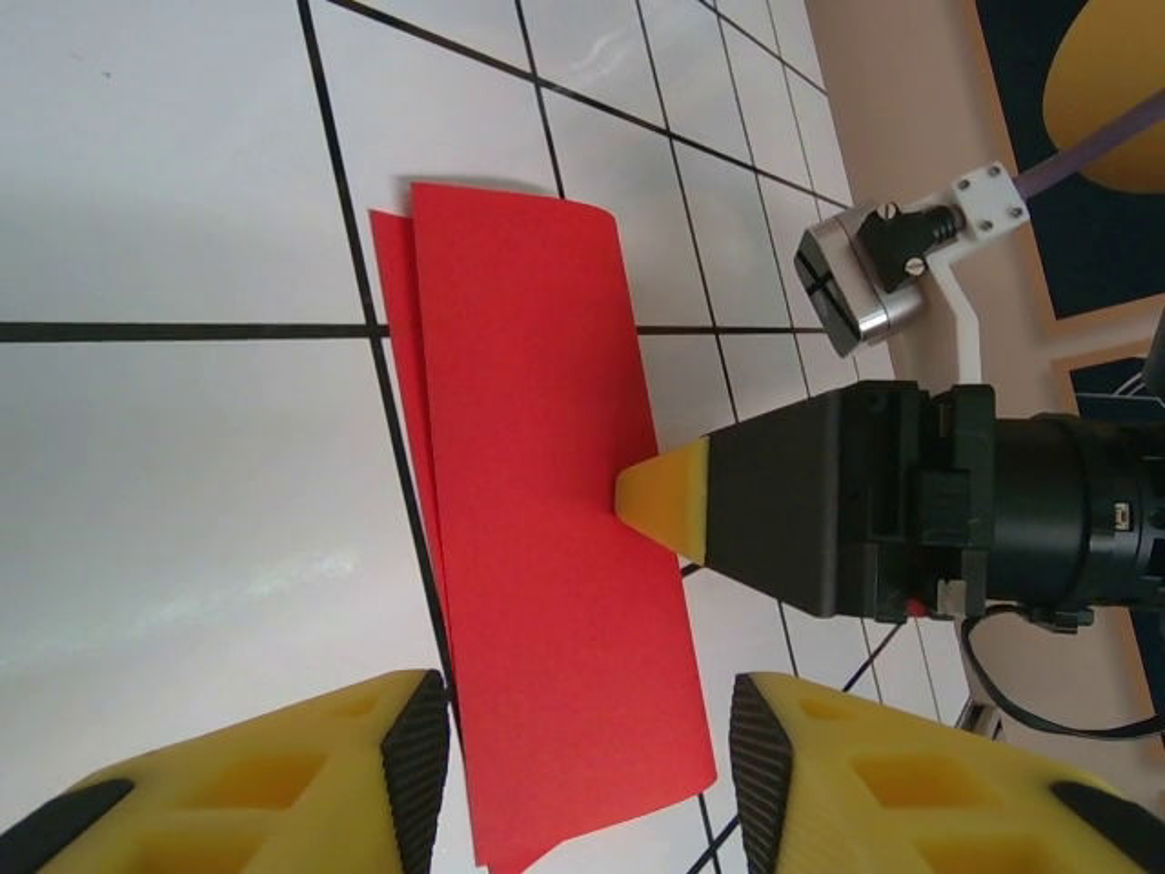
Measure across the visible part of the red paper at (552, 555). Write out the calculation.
Actual size ~ 20.6 cm
Edge pixels: (493, 192), (597, 827)
Size in the image = sqrt((597 - 493)**2 + (827 - 192)**2) = 643 px
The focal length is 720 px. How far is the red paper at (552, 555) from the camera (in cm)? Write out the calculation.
Distance from the camera = focal length * actual size / size in the image = 720 * 20.6 / 643 = 23.1 cm
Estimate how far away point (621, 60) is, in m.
0.332
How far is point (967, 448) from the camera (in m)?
0.180
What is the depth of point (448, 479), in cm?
20.5
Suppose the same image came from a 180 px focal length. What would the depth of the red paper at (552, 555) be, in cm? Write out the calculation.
Distance from the camera = focal length * actual size / size in the image = 180 * 20.6 / 643 = 5.8 cm
